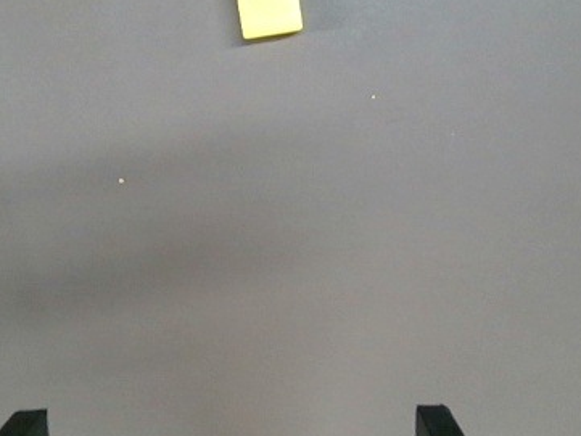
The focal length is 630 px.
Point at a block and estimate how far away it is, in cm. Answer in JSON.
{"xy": [267, 5], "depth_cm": 50.7}
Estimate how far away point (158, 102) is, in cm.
56.5
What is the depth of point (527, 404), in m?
0.64
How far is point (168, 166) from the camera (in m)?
0.58
